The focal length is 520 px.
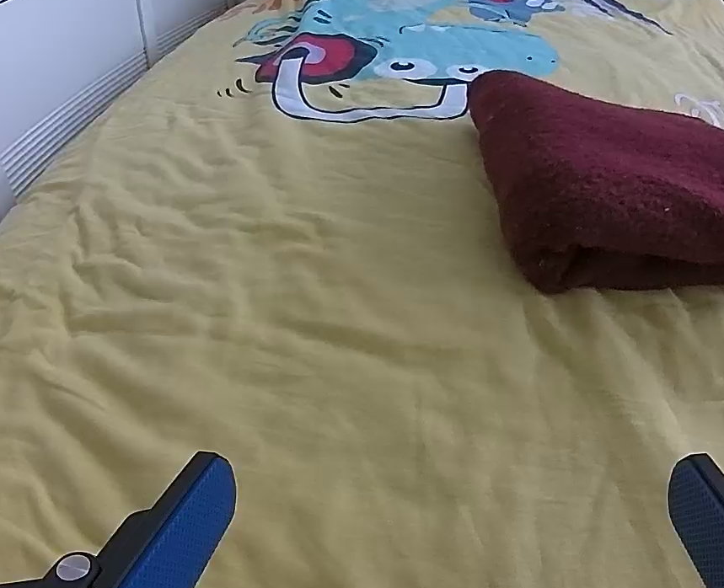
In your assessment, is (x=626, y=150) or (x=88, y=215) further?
(x=88, y=215)

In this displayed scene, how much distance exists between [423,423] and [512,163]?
17.6cm

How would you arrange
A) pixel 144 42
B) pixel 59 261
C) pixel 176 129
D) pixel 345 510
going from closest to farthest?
1. pixel 345 510
2. pixel 59 261
3. pixel 176 129
4. pixel 144 42

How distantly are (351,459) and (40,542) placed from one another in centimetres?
17.9

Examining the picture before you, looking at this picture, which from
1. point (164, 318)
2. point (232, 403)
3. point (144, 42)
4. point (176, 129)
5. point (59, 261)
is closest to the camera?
point (232, 403)

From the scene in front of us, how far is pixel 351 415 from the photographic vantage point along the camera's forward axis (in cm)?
26.1

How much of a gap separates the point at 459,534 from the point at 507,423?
6.5cm

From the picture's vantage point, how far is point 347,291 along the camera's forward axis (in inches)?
12.85

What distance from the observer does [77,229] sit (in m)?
0.414

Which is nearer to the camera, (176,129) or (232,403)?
(232,403)

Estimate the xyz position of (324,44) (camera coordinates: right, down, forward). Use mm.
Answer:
(-66, -372, 709)

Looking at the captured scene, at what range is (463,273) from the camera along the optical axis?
1.076 feet

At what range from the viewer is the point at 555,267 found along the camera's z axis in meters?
0.298

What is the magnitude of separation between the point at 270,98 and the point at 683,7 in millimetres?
1157

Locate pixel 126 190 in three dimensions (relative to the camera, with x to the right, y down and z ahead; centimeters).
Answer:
(-23.0, -9.8, 45.5)

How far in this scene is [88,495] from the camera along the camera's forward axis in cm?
23.5

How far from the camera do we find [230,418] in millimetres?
267

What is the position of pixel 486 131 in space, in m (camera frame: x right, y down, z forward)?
(0.093, -0.125, 0.374)

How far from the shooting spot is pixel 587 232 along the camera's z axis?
0.268 meters

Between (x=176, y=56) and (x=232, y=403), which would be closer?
(x=232, y=403)

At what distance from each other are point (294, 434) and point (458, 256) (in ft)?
0.532

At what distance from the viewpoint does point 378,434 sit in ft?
0.823

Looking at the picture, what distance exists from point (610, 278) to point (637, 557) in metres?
0.176
